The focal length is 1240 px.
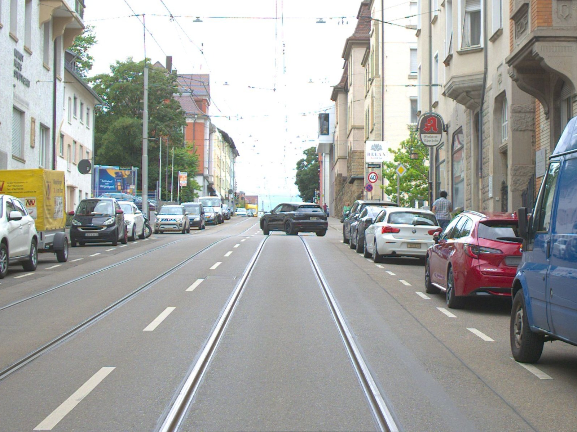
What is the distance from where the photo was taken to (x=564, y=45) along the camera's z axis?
2457 centimetres

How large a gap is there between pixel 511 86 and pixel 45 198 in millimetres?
13273

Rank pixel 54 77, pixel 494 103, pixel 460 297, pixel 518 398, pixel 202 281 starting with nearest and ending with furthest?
pixel 518 398, pixel 460 297, pixel 202 281, pixel 494 103, pixel 54 77

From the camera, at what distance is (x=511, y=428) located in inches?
329

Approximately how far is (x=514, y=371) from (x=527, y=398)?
163 cm

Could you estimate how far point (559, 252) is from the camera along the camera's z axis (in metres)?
10.8

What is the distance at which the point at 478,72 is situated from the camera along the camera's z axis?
36156mm

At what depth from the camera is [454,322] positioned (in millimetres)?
16129

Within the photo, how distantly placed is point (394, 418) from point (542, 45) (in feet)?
58.3

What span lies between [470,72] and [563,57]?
11.9 m

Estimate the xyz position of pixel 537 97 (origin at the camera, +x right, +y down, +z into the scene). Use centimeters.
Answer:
(638, -302, 3161)

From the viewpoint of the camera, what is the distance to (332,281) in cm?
2328

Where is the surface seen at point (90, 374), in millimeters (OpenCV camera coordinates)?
(-1730, 1378, 10811)

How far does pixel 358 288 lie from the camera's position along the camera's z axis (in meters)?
21.0

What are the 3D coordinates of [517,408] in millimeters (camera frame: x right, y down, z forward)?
(1712, 1429, 9231)

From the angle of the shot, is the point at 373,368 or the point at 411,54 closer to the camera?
the point at 373,368

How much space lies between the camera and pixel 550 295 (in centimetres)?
1084

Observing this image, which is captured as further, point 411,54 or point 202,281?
point 411,54

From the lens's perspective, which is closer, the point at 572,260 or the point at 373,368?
the point at 572,260

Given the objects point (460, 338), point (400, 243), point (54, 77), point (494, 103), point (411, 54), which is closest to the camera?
point (460, 338)

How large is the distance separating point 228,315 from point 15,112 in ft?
84.6

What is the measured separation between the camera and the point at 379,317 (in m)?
16.2

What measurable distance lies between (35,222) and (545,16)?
1104 centimetres
